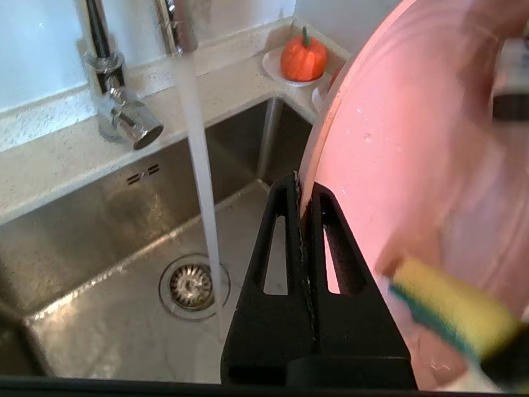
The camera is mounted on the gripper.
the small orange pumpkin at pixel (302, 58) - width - 8.3 cm
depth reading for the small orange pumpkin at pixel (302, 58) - 57.4 cm
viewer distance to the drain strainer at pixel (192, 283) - 63.7 cm
